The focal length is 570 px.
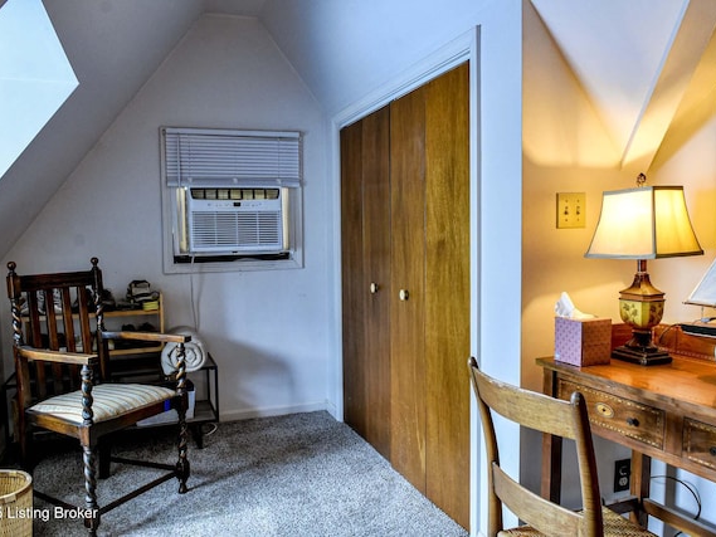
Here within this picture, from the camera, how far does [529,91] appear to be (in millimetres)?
1794

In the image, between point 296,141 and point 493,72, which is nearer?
point 493,72

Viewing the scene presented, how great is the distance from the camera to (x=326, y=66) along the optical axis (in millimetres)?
3194

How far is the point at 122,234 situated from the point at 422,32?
2119 mm

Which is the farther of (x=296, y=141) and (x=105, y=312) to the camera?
(x=296, y=141)

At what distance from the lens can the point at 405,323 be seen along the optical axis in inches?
105

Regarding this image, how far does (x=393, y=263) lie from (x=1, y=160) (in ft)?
5.60

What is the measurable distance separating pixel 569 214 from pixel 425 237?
27.3 inches

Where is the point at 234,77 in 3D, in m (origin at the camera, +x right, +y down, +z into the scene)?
(-0.77, -1.19, 3.55)

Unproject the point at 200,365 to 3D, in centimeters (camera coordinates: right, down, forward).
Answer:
(-89, 55, 324)

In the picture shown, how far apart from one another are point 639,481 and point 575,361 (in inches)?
22.6

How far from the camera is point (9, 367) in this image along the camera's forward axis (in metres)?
3.18

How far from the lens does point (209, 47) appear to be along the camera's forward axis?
349cm

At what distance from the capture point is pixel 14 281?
8.19ft

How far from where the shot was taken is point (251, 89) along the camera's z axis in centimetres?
358

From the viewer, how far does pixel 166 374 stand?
3175 millimetres

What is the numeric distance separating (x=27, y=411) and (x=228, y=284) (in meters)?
1.45

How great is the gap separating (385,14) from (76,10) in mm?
1160

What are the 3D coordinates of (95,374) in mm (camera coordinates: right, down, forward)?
(-1330, 535, 2894)

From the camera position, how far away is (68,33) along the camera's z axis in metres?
1.96

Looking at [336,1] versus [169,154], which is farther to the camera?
[169,154]

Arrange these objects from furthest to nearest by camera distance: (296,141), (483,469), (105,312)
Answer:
(296,141), (105,312), (483,469)

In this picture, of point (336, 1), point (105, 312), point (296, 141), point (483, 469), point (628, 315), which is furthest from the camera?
point (296, 141)
